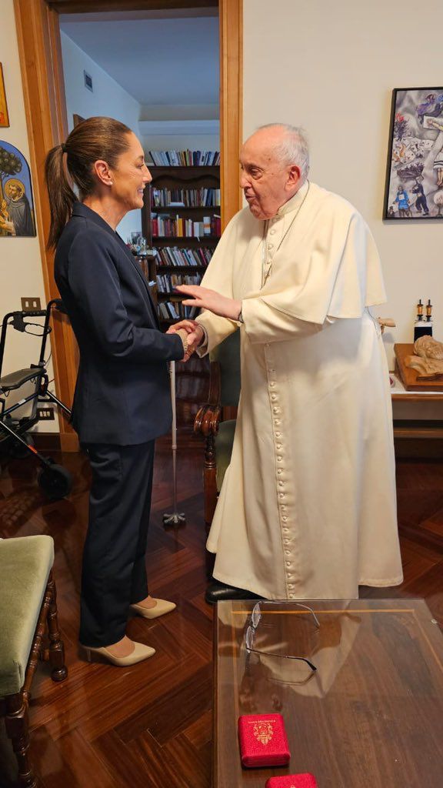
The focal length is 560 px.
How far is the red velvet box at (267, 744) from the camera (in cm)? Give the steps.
Endpoints: (264, 714), (264, 768)
Actual size ~ 10.8 cm
Size in pixels = 768 - 714 = 54 px
Distance = focal length * actual size / size in pixels = 560 * 10.8 / 54 = 112.0 cm
